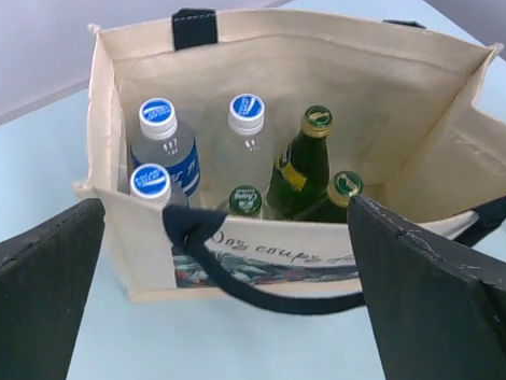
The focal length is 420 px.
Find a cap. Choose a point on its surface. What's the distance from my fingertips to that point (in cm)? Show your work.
Where the fingertips would meet: pixel (224, 207), depth ≈ 14.9 cm
Cap: pixel (157, 113), depth ≈ 35.3 cm
Ahead = object depth - fingertip depth = 35.3 - 14.9 = 20.4 cm
Right of the fingertips ≈ -5.9 cm
Down from the fingertips ≈ -5.4 cm
Distance = √(ahead² + right² + down²) = √(20.4² + (-5.9)² + (-5.4)²) = 21.9 cm
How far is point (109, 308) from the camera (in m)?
0.46
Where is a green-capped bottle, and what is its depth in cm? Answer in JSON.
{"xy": [298, 181], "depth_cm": 42.6}
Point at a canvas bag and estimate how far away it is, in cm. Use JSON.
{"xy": [399, 86], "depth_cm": 38.1}
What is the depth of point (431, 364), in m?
0.09
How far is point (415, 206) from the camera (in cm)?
42.1
